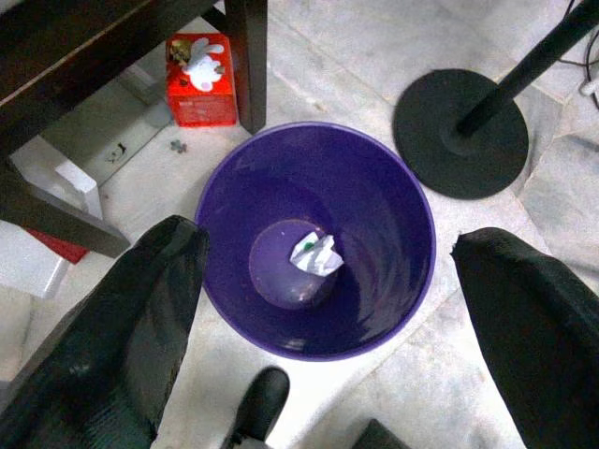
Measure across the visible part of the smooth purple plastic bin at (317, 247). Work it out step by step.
Real size: about 26.0 cm
Edges: (301, 124), (333, 359)
Apparent size = sqrt((333 - 301)^2 + (359 - 124)^2) = 237 px
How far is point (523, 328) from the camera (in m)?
0.074
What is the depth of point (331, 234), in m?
0.683
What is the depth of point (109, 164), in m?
0.678
